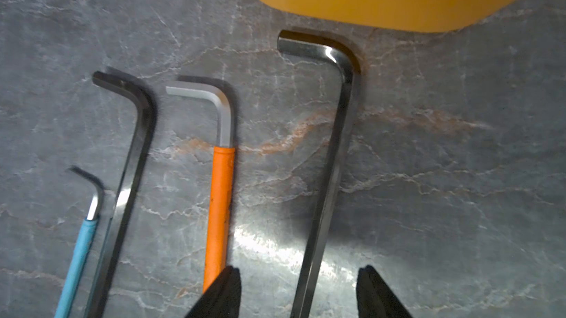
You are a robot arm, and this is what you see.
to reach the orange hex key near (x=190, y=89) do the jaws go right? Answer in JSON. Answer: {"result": false}
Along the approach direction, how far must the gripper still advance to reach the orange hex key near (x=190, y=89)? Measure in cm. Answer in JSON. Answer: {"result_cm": 6.7}
